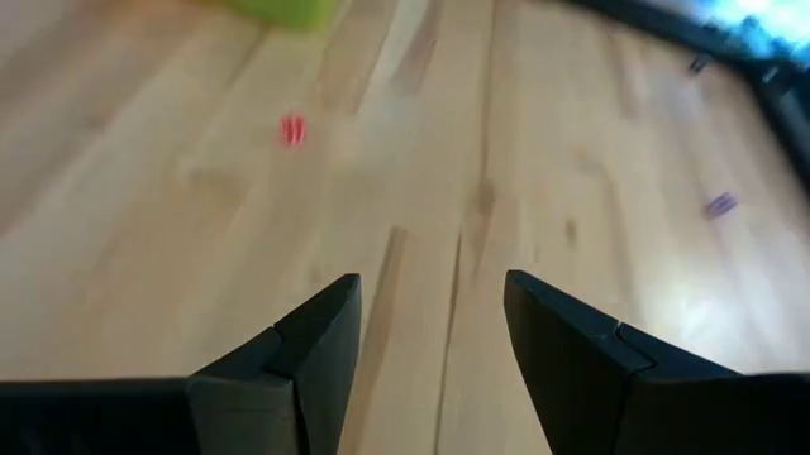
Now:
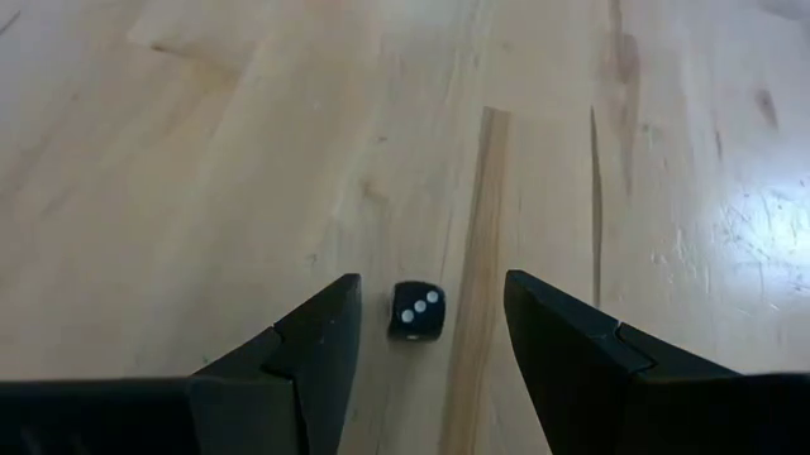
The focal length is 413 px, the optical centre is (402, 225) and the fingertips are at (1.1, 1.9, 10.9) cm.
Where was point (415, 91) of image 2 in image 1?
[350, 213]
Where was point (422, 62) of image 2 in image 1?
[357, 193]
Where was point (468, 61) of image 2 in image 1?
[386, 192]
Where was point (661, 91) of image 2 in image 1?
[504, 220]
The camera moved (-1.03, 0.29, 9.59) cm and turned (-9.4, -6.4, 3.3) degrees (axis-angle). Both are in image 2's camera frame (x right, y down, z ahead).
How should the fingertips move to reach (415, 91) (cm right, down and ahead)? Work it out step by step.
Same point in image 1: (350, 213)
Lens distortion: small
Corrected for the turn = (350, 213) rotated by (9.4, 6.4, -3.3) degrees = (393, 146)
Parallax in y = 146 − 91 = 55 px
Pixels from centre = 146 − 225 = -79 px
Depth = (focal length × move down − pixels from centre × move ahead) / parallax = (413 × 0.29 − (-79) × 9.59) / 55 = (119.77 − (-757.61)) / 55 = 877.38 / 55 = 16.0 cm
Right of the camera = (x − centre x) × depth / focal length = (415 − 402) × 16.0 / 413 = 0.5 cm
Down from the camera = (y − centre y) × depth / focal length = (91 − 225) × 16.0 / 413 = -5.2 cm
Offset = (right, down, depth) − fingertips = (0.5, -5.2, 16.0) − (1.1, 1.9, 10.9) = (-0.6, -7.1, 5.1) cm
Would the fingertips close on that exact spot? no
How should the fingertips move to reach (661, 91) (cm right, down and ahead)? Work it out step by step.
Same point in image 1: (504, 220)
Lens distortion: small
Corrected for the turn = (504, 220) rotated by (9.4, 6.4, -3.3) degrees = (554, 142)
Parallax in x = 554 − 661 = -107 px
Pixels from centre = 554 − 402 = 152 px
Depth = (focal length × move right − pixels from centre × move ahead) / parallax = (413 × (-1.03) − 152 × 9.59) / (-107) = (-425.39 − 1457.68) / (-107) = -1883.07 / (-107) = 17.6 cm
Right of the camera ≈ 11.2 cm
Down from the camera ≈ -5.8 cm
Offset = (right, down, depth) − fingertips = (11.2, -5.8, 17.6) − (1.1, 1.9, 10.9) = (10.1, -7.7, 6.7) cm
Would the fingertips close on that exact spot? no
